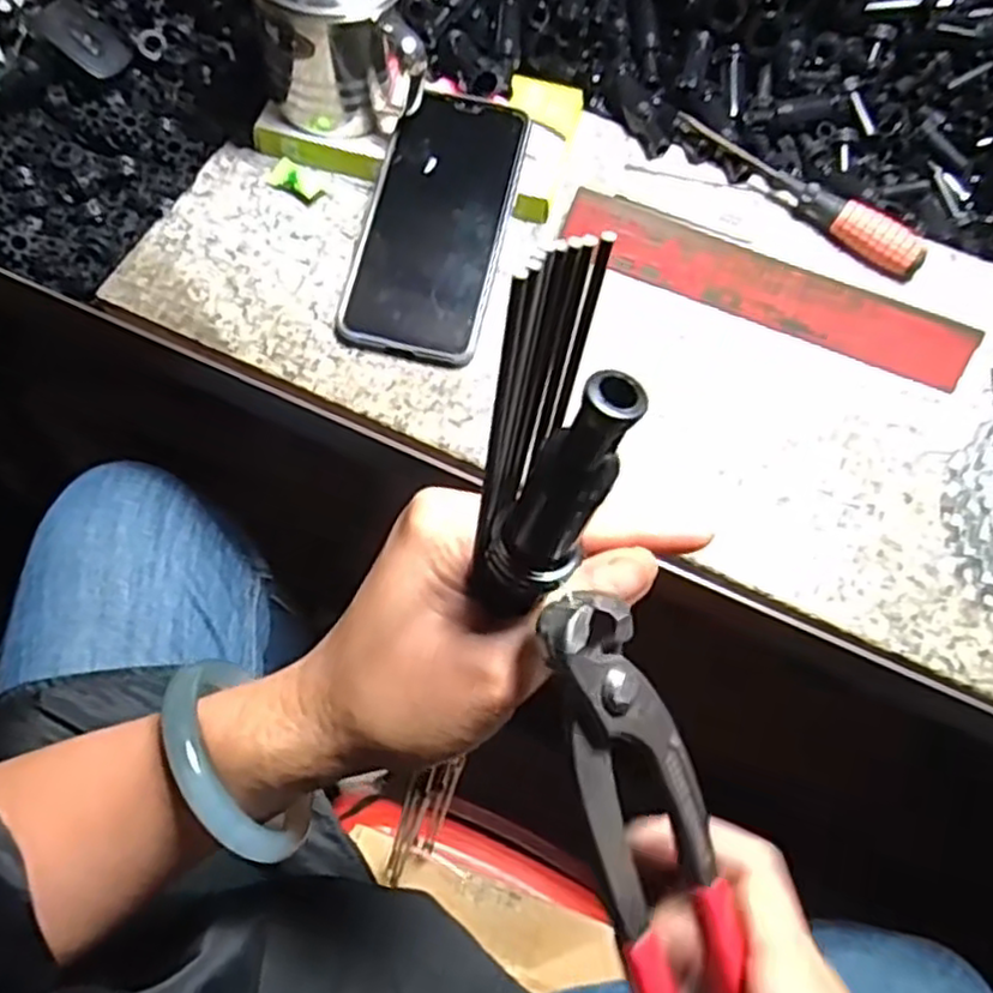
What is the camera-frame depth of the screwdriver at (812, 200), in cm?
47.8
